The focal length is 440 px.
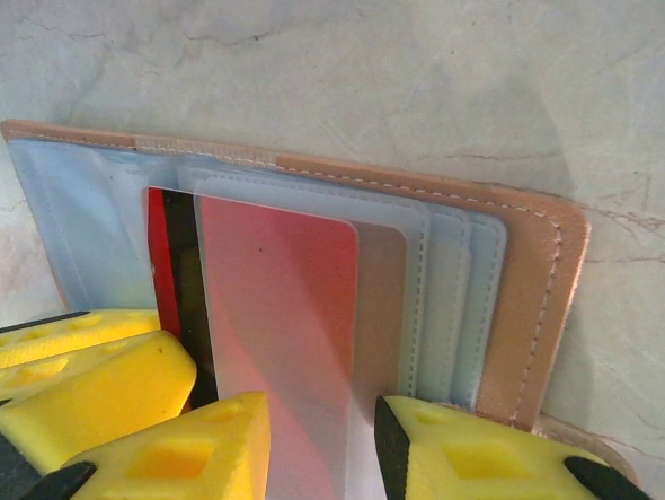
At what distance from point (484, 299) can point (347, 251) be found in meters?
0.026

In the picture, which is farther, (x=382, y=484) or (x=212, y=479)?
(x=382, y=484)

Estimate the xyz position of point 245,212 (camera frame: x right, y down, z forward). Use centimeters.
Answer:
(-1.9, -0.8, 9.4)

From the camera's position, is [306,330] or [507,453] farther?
[306,330]

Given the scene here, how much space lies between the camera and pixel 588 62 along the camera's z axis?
0.202ft

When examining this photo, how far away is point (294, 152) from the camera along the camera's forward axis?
0.303ft

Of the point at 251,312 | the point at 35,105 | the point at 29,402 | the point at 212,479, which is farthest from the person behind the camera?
the point at 35,105

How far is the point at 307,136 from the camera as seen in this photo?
0.293 ft

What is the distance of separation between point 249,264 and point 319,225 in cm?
2.1

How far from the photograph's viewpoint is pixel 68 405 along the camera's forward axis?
85 mm

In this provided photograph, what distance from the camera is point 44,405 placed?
0.269 feet

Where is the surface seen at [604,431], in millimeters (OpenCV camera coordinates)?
(48, 32, 78)

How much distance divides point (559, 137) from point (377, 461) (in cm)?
7.8

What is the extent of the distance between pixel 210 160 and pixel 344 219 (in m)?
0.035

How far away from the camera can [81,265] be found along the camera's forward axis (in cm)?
13.7

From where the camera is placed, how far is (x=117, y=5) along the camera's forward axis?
10.4cm

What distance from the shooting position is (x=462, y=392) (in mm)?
86

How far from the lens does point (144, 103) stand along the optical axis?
111 mm

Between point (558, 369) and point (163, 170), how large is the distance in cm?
9.2

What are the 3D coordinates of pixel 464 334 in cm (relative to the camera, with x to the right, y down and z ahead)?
(2.4, 1.5, 8.2)

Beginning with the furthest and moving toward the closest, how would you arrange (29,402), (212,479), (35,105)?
(35,105) > (29,402) > (212,479)

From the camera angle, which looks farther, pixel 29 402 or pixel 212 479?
pixel 29 402

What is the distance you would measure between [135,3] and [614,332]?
0.391 feet
